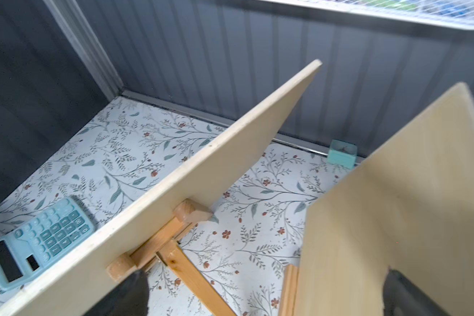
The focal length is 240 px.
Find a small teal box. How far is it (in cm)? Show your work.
Position in the image: (341, 151)
Edges: (329, 150), (356, 157)
Span in the image = sqrt((356 - 329)**2 + (157 - 150)**2) = 28 px
Real span ~ 6.0 cm
Depth = focal length * real span / span in the image = 240 * 6.0 / 28 = 51.4 cm
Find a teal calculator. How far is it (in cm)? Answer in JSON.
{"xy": [19, 255], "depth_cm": 44.2}
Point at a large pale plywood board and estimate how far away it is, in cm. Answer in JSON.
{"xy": [53, 301], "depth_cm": 15.6}
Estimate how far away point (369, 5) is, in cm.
25.2
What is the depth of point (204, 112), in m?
0.691
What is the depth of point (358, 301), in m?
0.231
